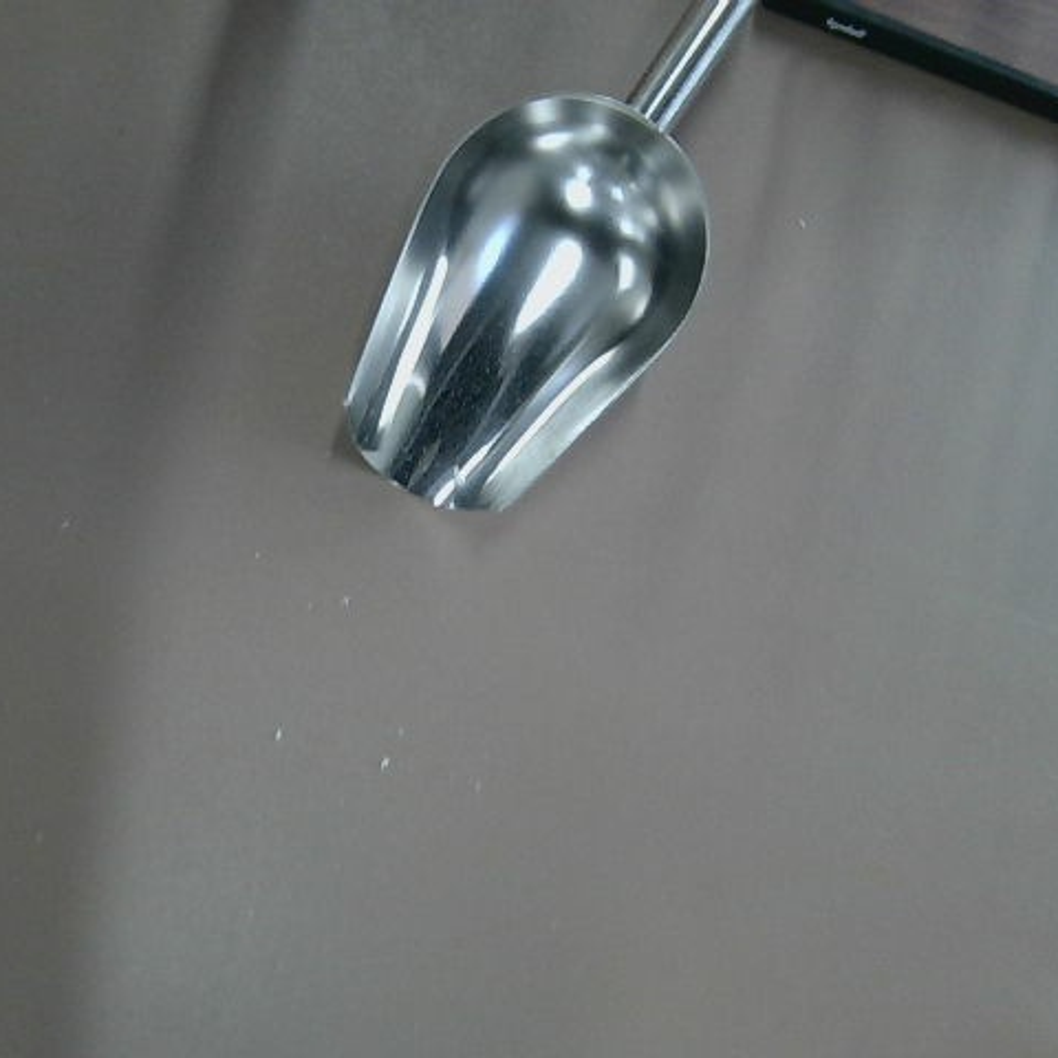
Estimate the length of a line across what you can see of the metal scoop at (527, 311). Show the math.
Actual span ≈ 17.8 cm
Edges: (433, 501), (648, 71)
Span in pixels = √((648 - 433)² + (501 - 71)²) = 481 px
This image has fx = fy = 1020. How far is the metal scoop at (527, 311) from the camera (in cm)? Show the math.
Distance = focal length × actual span / span in pixels = 1020 × 17.8 / 481 = 37.7 cm
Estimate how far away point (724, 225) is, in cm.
38.7
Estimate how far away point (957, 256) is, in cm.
40.3
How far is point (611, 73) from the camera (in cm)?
37.7
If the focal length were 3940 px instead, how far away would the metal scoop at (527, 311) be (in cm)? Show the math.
Distance = focal length × actual span / span in pixels = 3940 × 17.8 / 481 = 145.8 cm
